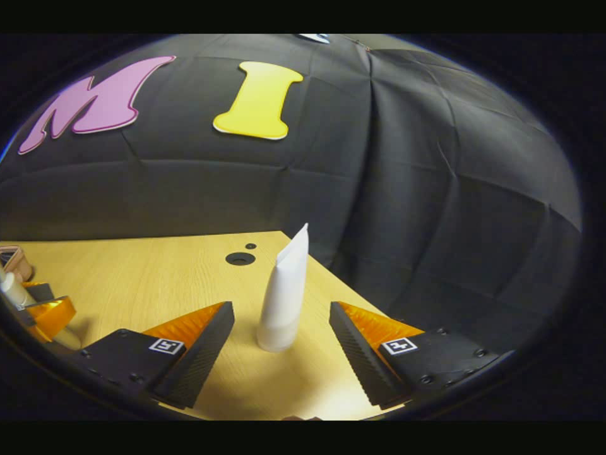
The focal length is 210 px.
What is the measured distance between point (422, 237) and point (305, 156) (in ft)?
1.324

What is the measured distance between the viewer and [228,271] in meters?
0.306

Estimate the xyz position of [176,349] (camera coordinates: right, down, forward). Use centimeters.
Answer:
(-5.4, 6.1, 5.9)

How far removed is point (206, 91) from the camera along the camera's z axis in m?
0.269

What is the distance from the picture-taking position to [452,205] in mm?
450

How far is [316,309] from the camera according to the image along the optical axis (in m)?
0.251

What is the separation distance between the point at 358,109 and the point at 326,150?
0.216 m

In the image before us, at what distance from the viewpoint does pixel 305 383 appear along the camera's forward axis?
13.7 cm

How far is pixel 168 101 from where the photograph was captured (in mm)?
237

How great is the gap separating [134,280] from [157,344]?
251 mm

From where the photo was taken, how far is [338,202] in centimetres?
56.6

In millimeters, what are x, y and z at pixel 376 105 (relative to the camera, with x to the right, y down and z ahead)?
(261, -461, 527)

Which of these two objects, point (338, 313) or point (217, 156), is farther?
point (217, 156)

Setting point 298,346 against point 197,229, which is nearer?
point 298,346

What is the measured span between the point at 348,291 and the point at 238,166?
1.096 ft

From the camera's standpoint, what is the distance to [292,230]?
0.524m

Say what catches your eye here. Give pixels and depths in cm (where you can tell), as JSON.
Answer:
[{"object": "pump bottle", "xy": [11, 288]}, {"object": "wooden table", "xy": [140, 285], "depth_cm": 21.3}, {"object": "white tube", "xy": [283, 297]}]

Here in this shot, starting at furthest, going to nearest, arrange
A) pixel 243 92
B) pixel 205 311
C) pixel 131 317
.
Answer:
pixel 243 92 > pixel 131 317 > pixel 205 311
